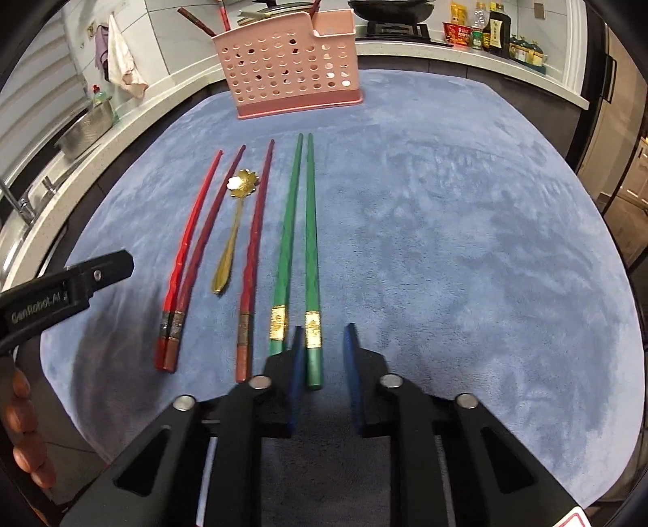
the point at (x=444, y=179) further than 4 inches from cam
yes

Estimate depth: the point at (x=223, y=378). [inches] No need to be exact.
5 inches

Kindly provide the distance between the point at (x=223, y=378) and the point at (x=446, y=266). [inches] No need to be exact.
6 inches

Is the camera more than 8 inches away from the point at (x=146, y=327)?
no

